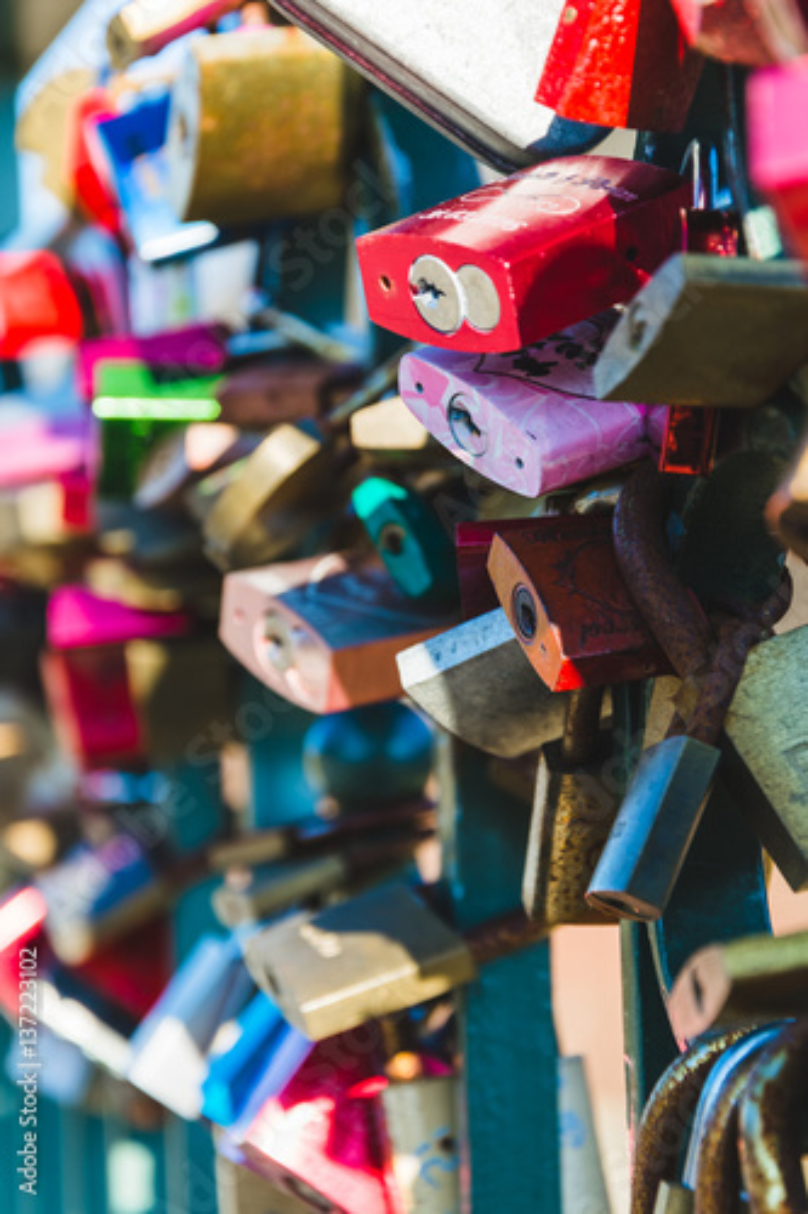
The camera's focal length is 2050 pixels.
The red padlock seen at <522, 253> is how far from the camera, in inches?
10.8 inches.
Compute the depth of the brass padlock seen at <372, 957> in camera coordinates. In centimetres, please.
36.1 centimetres.
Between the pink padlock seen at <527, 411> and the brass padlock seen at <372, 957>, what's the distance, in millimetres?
116 millimetres.
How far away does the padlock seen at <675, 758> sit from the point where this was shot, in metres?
0.265 metres.
